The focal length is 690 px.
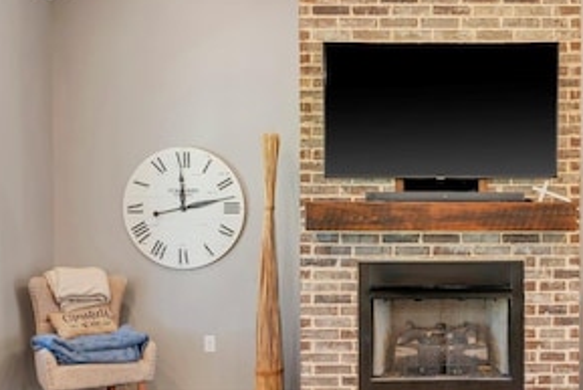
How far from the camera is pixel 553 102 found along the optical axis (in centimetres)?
384

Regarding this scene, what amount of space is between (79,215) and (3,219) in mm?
586

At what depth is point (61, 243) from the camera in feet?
17.0

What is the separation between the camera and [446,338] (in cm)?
405

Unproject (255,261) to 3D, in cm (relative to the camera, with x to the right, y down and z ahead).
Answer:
(-23, 47, 487)

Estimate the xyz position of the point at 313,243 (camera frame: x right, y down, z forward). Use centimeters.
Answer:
(14, 29, 416)

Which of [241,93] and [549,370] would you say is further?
[241,93]

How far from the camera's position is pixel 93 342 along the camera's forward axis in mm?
4279

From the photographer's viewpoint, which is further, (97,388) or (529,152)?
(97,388)

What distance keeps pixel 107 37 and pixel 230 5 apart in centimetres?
88

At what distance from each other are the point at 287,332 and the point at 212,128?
150cm

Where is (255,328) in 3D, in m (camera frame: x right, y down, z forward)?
(-0.23, 0.93, 4.86)

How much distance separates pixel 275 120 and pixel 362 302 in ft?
4.96

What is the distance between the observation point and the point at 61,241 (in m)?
5.17

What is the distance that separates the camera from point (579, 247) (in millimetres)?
4225

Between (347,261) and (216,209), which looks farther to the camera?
(216,209)

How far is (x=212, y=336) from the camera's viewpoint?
4893mm

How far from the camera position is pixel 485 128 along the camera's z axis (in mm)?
3917

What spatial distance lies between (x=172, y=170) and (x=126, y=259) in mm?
696

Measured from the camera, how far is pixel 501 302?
3.94m

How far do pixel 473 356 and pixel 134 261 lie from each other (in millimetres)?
2442
